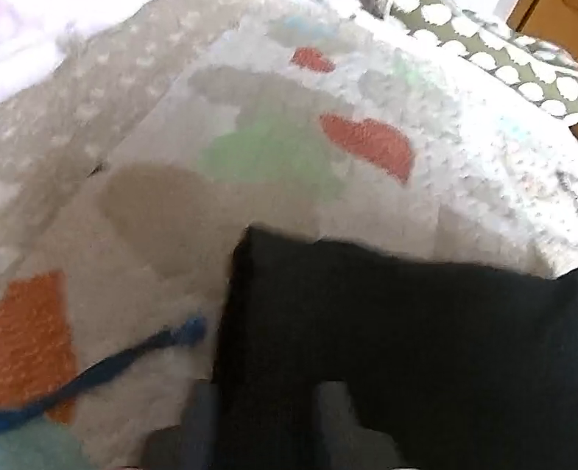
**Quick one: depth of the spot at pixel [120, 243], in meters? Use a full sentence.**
The distance between the lens and the spot at pixel [120, 243] is 0.227 m.

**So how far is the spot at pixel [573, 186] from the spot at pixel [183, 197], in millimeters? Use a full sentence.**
The actual distance between the spot at pixel [573, 186] and the spot at pixel [183, 197] is close to 484 mm.

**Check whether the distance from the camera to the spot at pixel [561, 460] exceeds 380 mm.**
no

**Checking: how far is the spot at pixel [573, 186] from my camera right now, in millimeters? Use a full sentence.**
Looking through the camera, the spot at pixel [573, 186] is about 494 mm away.

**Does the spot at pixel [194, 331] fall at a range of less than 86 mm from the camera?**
no

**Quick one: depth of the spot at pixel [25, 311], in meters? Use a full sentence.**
The estimated depth of the spot at pixel [25, 311] from the camera is 0.183 m.

